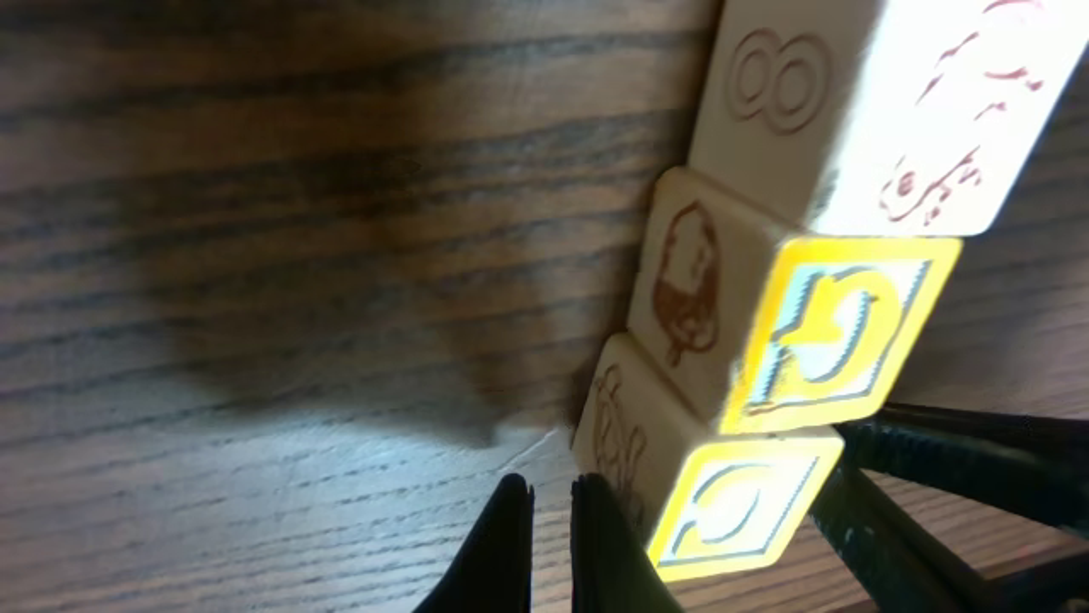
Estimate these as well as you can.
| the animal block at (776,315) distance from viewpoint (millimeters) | 68 |
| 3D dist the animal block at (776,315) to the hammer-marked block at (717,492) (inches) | 1.2 |
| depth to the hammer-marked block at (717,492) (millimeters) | 82 |
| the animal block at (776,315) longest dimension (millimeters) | 40 |
